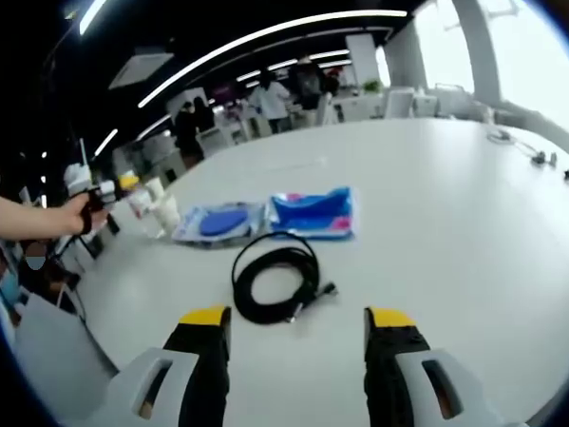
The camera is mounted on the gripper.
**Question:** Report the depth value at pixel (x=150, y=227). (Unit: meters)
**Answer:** Estimated at 0.497 meters.

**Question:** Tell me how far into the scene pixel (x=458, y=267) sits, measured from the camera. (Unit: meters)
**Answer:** The depth is 0.155 meters.

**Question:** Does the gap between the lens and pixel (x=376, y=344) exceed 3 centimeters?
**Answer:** yes

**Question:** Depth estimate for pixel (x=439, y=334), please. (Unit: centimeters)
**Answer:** Pixel (x=439, y=334) sits about 11.2 centimeters away.

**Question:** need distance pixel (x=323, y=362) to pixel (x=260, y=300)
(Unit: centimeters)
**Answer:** approx 9.9 centimeters

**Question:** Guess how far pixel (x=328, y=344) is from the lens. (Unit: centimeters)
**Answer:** Maybe 14.6 centimeters.

